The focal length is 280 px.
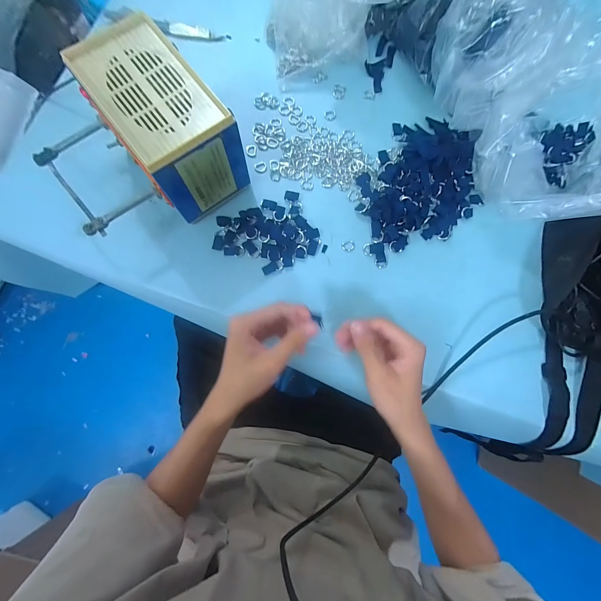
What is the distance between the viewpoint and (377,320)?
1.016ft

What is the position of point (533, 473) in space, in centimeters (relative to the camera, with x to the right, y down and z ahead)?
(72.5, 53.9, 84.8)

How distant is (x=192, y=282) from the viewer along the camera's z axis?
0.393 meters

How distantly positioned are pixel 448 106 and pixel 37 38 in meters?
1.563

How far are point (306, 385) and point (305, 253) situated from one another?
0.430 metres

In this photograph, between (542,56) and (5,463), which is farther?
(5,463)

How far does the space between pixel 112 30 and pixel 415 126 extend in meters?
0.418

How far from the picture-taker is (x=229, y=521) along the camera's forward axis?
15.66 inches

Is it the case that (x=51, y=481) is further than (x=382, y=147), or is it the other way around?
(x=51, y=481)

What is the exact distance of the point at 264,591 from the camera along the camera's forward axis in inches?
10.75

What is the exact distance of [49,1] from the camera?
3.546ft

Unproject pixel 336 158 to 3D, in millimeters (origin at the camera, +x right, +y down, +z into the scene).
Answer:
(56, -220, 434)

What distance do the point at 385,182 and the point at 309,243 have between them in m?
0.151

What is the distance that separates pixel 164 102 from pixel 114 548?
1.511 ft

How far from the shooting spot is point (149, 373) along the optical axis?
3.837 feet

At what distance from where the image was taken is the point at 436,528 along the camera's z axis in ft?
1.127

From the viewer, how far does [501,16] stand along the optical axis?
0.992 ft

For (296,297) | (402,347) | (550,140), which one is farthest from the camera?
(550,140)

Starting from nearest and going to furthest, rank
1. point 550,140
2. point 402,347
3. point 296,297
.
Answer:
point 402,347 → point 296,297 → point 550,140

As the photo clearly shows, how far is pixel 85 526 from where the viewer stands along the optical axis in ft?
0.946

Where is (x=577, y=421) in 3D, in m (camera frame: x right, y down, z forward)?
(0.367, 0.159, 0.361)

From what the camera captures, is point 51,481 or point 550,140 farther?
point 51,481

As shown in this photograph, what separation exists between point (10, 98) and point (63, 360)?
89.3 centimetres
